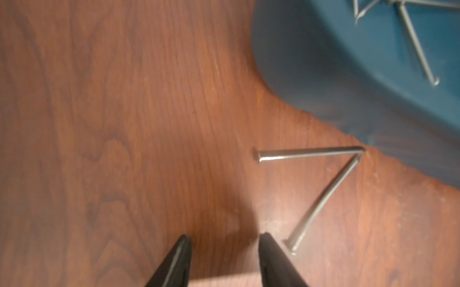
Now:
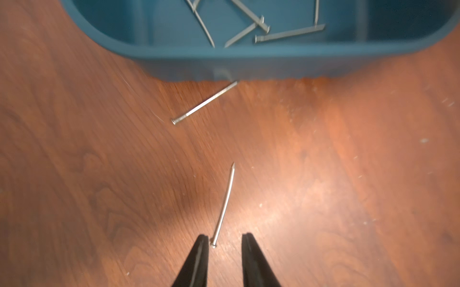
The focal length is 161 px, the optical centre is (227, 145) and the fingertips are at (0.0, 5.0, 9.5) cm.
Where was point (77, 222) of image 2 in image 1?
[55, 232]
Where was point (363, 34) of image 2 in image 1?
out of view
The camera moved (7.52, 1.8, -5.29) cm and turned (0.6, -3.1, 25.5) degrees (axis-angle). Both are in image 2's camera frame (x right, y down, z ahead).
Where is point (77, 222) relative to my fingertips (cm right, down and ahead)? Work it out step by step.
Match in image 1: (55, 232)
Lens distortion: small
With the camera's turn undone = (55, 232) rotated by (-0.6, 3.1, -25.5) degrees = (122, 291)
Disparity in y = 291 − 222 = 69 px
Pixels from centre = 291 − 145 = 146 px
Depth = (focal length × move down − pixels from centre × move ahead) / disparity = (161 × 1.8 − 146 × (-5.29)) / 69 = (289.8 − (-772.34)) / 69 = 1062.14 / 69 = 15.4 cm
Right of the camera ≈ -14.4 cm
Down from the camera ≈ 6.9 cm
Offset = (right, down, depth) − fingertips = (-14.4, 6.9, 15.4) − (0.0, 5.0, 9.5) = (-14.4, 1.9, 5.9) cm
Is that point where the fingertips would close? no
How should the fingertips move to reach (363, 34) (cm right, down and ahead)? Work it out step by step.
Match in image 1: out of view, so can't triangulate
Depth ≈ 15.4 cm
Right of the camera ≈ 13.1 cm
Down from the camera ≈ -10.0 cm
Offset = (right, down, depth) − fingertips = (13.1, -10.0, 15.4) − (0.0, 5.0, 9.5) = (13.1, -15.0, 5.9) cm
Is that point where the fingertips would close? no
